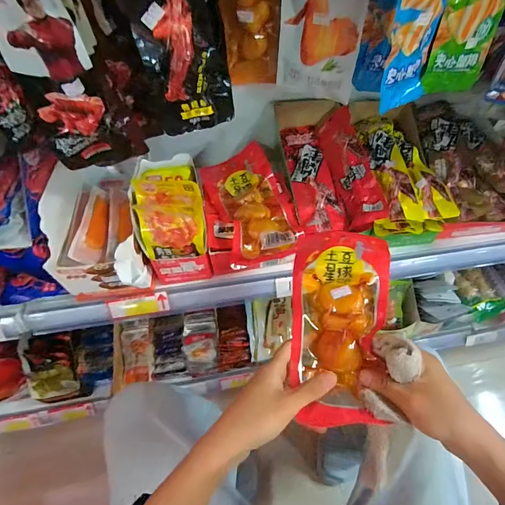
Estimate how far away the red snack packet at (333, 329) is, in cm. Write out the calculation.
Edge pixels: (343, 231), (334, 427)
Physical size ~ 21.7 cm
Size in pixels = sqrt((343 - 334)**2 + (427 - 231)**2) = 196 px
Focal length ~ 330 px
Depth = focal length * physical size / size in pixels = 330 * 21.7 / 196 = 36.5 cm
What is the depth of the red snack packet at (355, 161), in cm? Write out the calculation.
Edge pixels: (331, 111), (372, 228)
Physical size ~ 21.5 cm
Size in pixels = sqrt((372 - 331)**2 + (228 - 111)**2) = 124 px
Depth = focal length * physical size / size in pixels = 330 * 21.5 / 124 = 57.2 cm
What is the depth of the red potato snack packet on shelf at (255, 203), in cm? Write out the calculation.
Edge pixels: (231, 156), (278, 259)
Physical size ~ 18.1 cm
Size in pixels = sqrt((278 - 231)**2 + (259 - 156)**2) = 113 px
Depth = focal length * physical size / size in pixels = 330 * 18.1 / 113 = 52.9 cm
